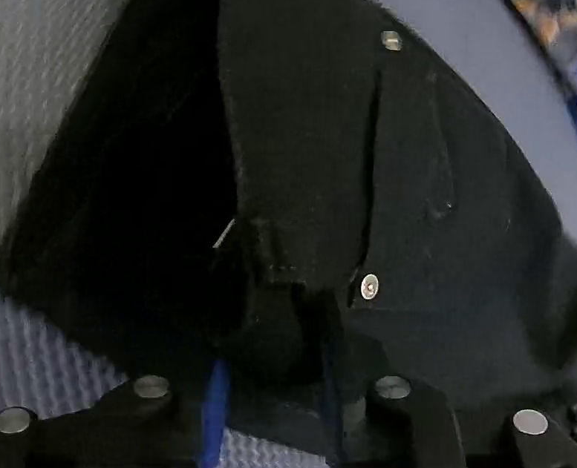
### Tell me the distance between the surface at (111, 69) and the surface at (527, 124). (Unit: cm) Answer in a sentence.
Taking depth into account, the surface at (111, 69) and the surface at (527, 124) are 40.9 cm apart.

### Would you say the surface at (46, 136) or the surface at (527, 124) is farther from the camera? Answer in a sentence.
Of the two, the surface at (46, 136) and the surface at (527, 124), the farther is the surface at (527, 124).

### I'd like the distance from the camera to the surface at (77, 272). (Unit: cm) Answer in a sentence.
The z-distance from the camera to the surface at (77, 272) is 12.8 cm.

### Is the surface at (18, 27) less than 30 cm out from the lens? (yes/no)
Yes

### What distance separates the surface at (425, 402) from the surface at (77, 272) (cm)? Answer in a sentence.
Going straight from the surface at (425, 402) to the surface at (77, 272) covers 10.3 cm.

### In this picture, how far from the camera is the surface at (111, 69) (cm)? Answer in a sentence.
Measured from the camera, the surface at (111, 69) is 13.7 cm away.

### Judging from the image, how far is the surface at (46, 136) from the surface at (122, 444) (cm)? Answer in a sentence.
The 3D distance between the surface at (46, 136) and the surface at (122, 444) comes to 10.4 cm.

